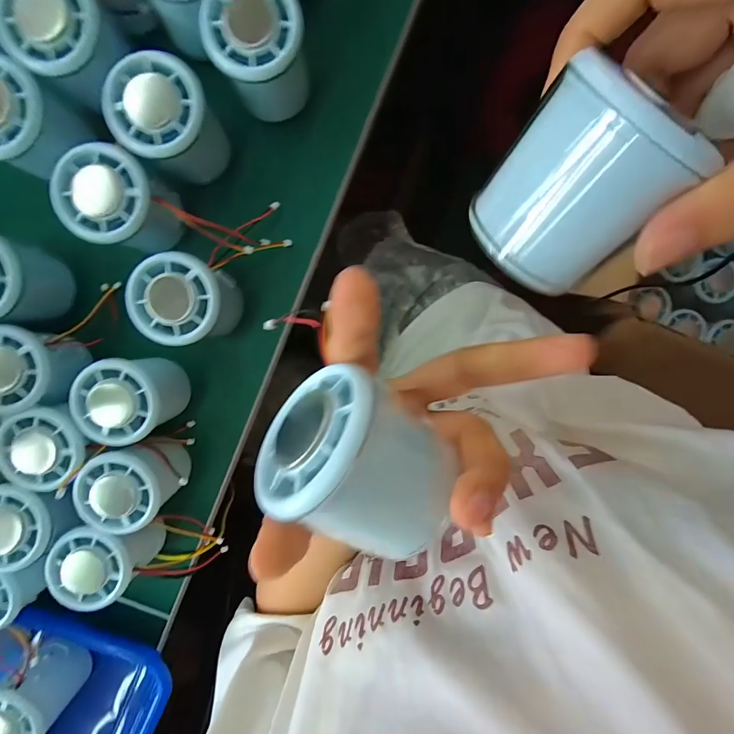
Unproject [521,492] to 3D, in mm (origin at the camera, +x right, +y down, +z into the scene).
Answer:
(85, 69, 200)

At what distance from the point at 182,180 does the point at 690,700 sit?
36.8cm

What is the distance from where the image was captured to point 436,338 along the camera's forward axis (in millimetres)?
383

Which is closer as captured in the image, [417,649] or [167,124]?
[417,649]

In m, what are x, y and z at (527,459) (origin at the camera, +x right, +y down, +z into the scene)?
(0.096, 0.055, 0.218)

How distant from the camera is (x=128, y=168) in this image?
0.722ft

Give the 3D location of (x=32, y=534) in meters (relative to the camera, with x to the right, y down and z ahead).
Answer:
(-0.222, 0.111, 0.242)

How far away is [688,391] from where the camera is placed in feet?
1.247

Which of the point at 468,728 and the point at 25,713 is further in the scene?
the point at 25,713

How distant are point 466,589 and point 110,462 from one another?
0.778 feet

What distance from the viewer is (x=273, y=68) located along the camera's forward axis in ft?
0.715

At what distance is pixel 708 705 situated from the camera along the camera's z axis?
0.372 ft

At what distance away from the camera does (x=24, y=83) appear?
0.214 metres

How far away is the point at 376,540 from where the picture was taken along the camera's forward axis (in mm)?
132

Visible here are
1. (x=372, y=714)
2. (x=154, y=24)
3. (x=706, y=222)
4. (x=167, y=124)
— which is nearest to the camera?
(x=706, y=222)

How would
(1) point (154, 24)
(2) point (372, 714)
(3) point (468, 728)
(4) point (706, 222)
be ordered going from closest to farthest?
(4) point (706, 222), (3) point (468, 728), (2) point (372, 714), (1) point (154, 24)

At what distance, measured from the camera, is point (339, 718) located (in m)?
0.186

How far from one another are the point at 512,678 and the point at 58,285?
35.7cm

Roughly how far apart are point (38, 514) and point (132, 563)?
2.71 inches

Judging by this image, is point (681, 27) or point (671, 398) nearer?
point (681, 27)

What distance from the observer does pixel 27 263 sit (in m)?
0.236

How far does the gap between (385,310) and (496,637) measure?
322mm

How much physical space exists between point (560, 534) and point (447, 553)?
2.86 inches
